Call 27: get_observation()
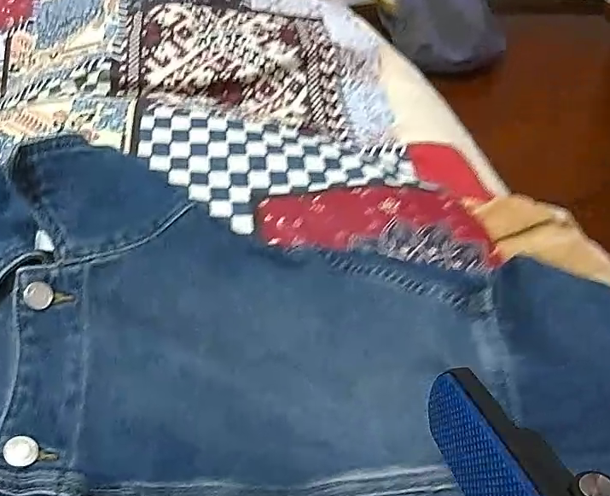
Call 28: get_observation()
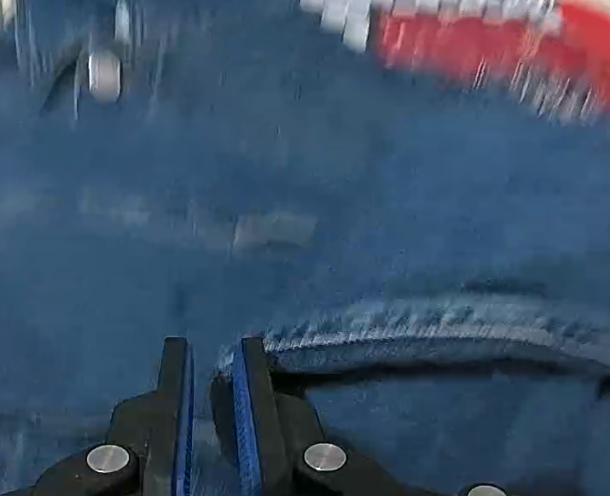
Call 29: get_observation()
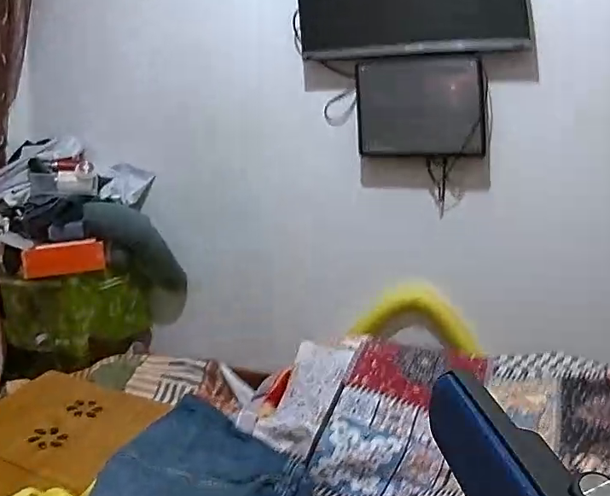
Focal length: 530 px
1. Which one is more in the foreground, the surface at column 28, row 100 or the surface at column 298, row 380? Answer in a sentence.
It's the surface at column 298, row 380.
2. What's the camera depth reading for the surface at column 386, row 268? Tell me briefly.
Somewhere near 65.1 in.
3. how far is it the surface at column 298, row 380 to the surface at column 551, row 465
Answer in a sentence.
It's about 31.3 in.
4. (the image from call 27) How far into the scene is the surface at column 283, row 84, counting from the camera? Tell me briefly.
Looks like 20.0 in.
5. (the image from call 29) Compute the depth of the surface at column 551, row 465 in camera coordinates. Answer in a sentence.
The camera is 3.6 in from the surface at column 551, row 465.
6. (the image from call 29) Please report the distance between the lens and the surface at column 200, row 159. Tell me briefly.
Estimated at 71.0 in.
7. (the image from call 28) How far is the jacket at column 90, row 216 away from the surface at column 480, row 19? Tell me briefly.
9.8 in
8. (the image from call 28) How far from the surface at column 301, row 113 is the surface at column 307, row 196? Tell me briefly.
Estimated: 1.7 in.
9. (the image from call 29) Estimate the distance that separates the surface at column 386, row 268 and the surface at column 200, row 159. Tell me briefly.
About 29.2 in apart.
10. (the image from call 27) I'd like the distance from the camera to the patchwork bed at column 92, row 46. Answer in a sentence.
That's 19.3 in.
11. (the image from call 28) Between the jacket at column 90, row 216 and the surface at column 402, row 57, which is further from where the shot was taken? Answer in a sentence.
I'd go with the surface at column 402, row 57.
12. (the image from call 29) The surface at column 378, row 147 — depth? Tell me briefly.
Roughly 59.8 in from the viewpoint.
